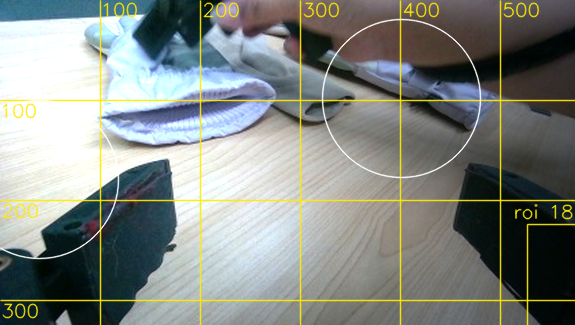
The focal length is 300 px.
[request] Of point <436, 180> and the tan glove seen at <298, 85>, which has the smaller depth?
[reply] In the comparison between point <436, 180> and the tan glove seen at <298, 85>, the closer to the camera is point <436, 180>.
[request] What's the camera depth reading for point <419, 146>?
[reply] Point <419, 146> has a depth from the camera of 25.2 centimeters.
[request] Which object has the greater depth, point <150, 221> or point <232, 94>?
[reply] In this photo, of point <150, 221> and point <232, 94>, the more distant one is point <232, 94>.
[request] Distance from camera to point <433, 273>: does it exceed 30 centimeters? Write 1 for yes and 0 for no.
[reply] 0
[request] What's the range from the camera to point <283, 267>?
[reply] The camera is separated from point <283, 267> by 14.3 centimeters.
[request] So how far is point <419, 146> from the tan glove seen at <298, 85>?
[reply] The 3D distance between point <419, 146> and the tan glove seen at <298, 85> comes to 12.3 centimeters.
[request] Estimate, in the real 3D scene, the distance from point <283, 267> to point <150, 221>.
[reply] The Euclidean distance from point <283, 267> to point <150, 221> measures 8.2 centimeters.
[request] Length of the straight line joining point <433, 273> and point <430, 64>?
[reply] The Euclidean distance from point <433, 273> to point <430, 64> measures 13.2 centimeters.
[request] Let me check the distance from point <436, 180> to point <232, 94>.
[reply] The distance separating point <436, 180> and point <232, 94> is roughly 16.3 centimeters.
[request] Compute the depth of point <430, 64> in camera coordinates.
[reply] From the lens, point <430, 64> is about 19.6 centimeters away.
